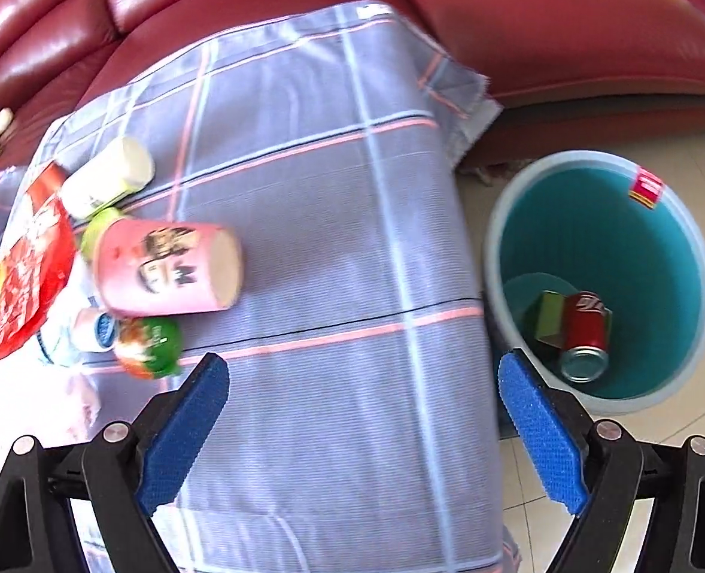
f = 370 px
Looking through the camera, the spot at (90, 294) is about 24 centimetres away.
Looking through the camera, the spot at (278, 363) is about 21 centimetres away.
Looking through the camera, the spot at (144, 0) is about 61 centimetres away.
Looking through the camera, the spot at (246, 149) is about 28 centimetres away.
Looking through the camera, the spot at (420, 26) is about 41 centimetres away.
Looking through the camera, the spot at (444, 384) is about 19 centimetres away.
